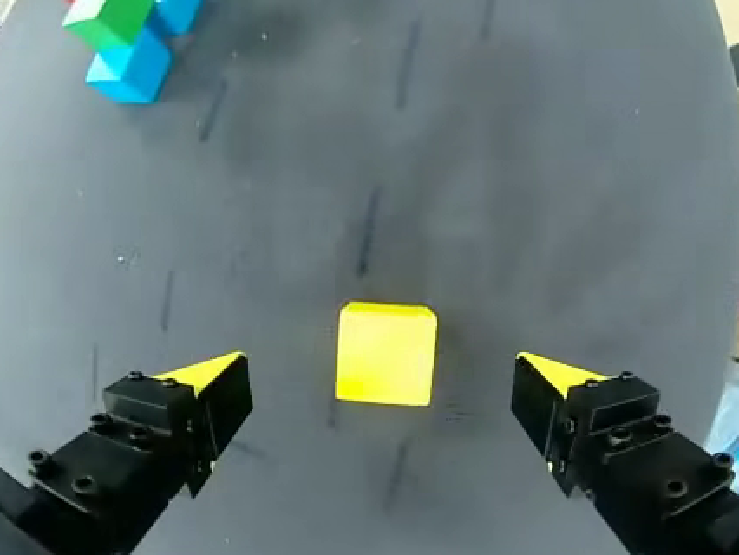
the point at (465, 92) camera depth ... 135 mm
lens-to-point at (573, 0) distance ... 128 mm
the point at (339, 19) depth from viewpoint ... 139 mm
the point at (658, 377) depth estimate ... 131 mm
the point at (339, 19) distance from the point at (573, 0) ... 125 mm
